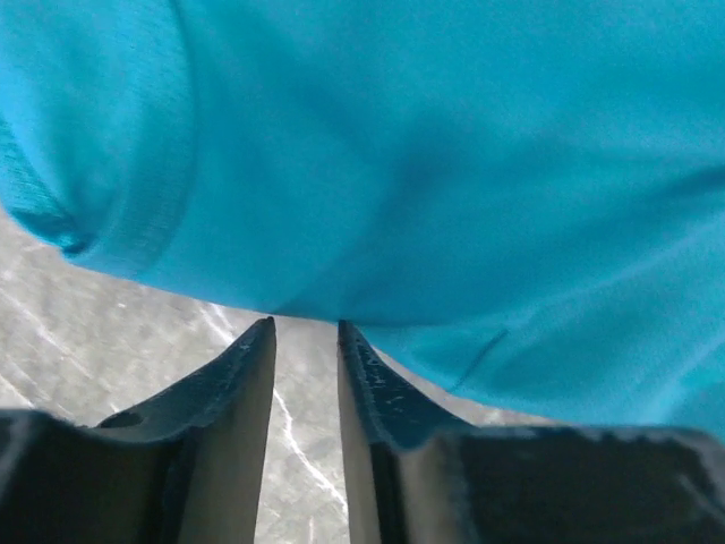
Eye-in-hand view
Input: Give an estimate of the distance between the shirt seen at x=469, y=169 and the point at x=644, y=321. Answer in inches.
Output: 2.8 in
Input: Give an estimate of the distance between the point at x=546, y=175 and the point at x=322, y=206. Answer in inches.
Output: 2.4 in
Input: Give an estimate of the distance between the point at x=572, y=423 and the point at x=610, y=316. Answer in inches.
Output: 1.5 in
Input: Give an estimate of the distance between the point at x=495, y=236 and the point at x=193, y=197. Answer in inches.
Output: 3.4 in
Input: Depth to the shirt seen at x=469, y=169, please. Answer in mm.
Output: 131 mm
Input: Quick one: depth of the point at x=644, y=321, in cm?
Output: 14.9 cm
